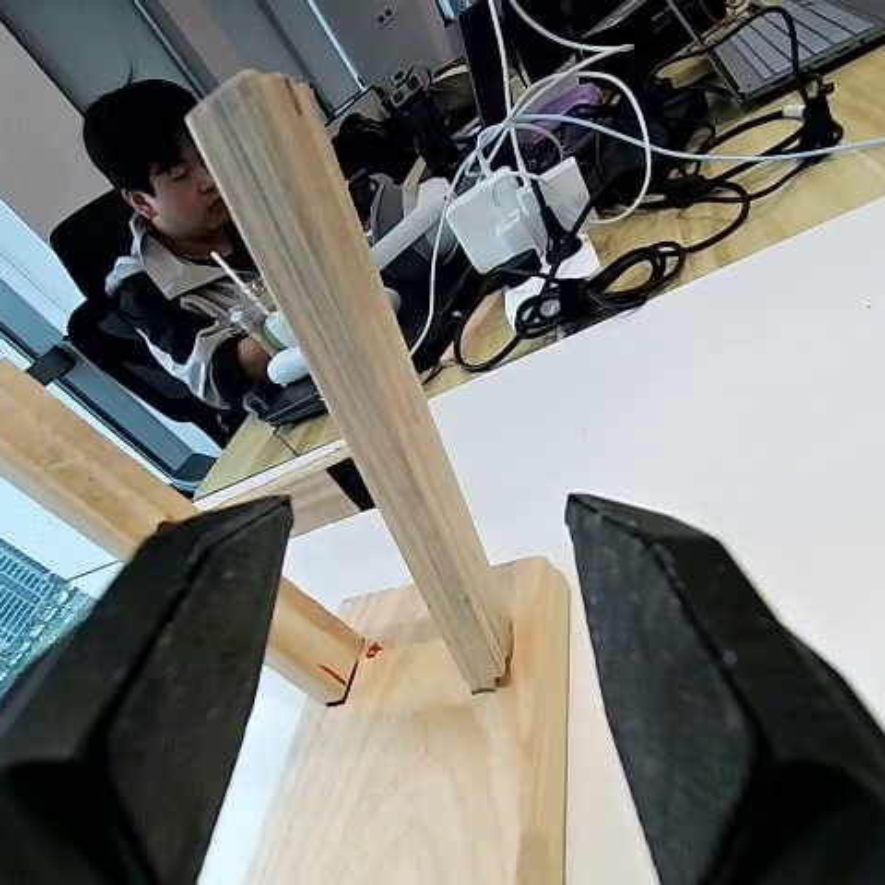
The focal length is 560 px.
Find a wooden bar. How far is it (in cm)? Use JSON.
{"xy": [273, 166], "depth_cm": 13.6}
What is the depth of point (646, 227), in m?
0.53
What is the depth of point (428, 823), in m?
0.21
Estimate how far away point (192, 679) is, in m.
0.07
